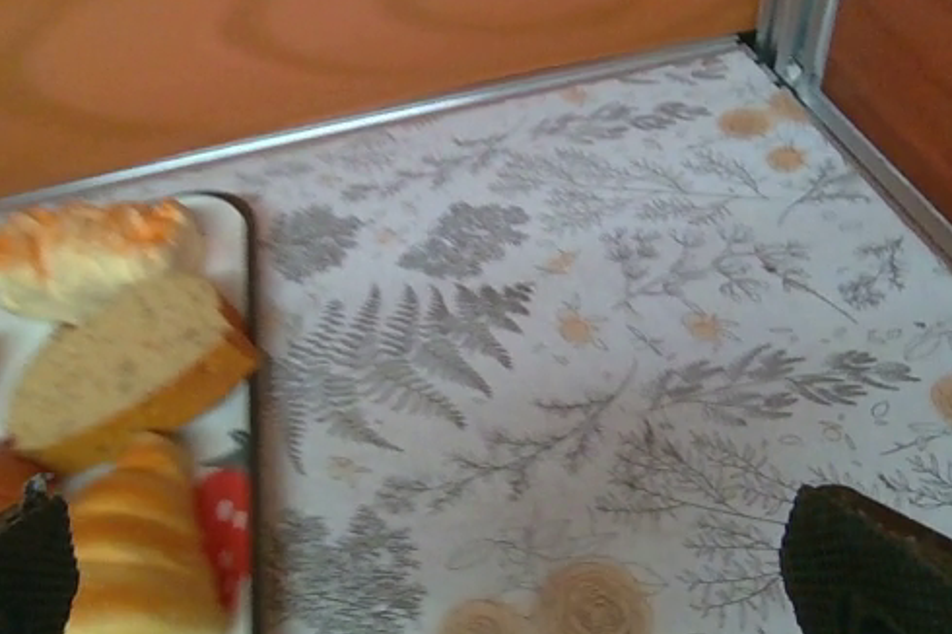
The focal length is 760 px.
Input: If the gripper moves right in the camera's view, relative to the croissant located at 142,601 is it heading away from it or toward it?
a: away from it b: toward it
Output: a: away from it
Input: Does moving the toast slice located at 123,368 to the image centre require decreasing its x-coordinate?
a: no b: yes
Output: a: no
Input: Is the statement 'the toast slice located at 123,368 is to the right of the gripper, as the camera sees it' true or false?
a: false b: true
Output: a: false
